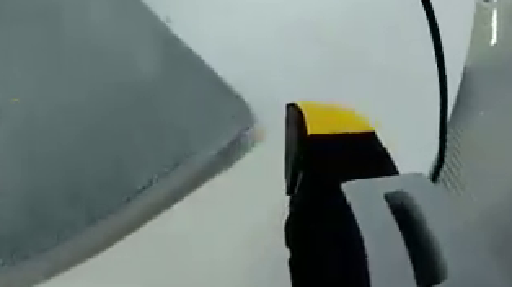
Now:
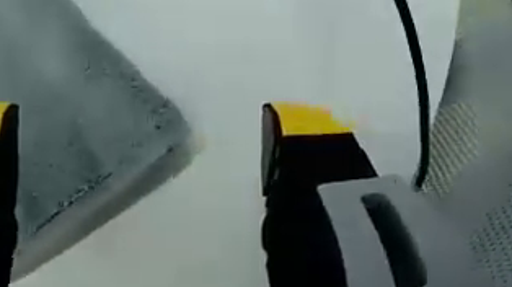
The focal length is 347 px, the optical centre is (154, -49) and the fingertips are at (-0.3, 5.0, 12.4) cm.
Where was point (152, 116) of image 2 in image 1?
[227, 108]
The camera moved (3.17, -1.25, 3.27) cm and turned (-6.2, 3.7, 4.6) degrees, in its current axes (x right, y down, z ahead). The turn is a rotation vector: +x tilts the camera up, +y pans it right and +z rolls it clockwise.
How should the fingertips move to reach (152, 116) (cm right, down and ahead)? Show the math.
In image 1: (227, 108)
Lens distortion: significant, but it mostly cancels in the depth
With the camera's turn undone = (227, 108) rotated by (6.2, -3.7, -4.6) degrees = (212, 58)
Parallax in x = 212 - 152 = 60 px
Pixels from centre = 212 - 154 = 58 px
Depth = (focal length * move right - pixels from centre * move ahead) / parallax = (347 * 3.17 - 58 * 3.27) / 60 = (1099.99 - 189.66) / 60 = 910.33 / 60 = 15.2 cm
Right of the camera ≈ -0.1 cm
Down from the camera ≈ 7.9 cm
Offset = (right, down, depth) - fingertips = (-0.1, 7.9, 15.2) - (-0.3, 5.0, 12.4) = (0.2, 2.9, 2.8) cm
Between the fingers? no
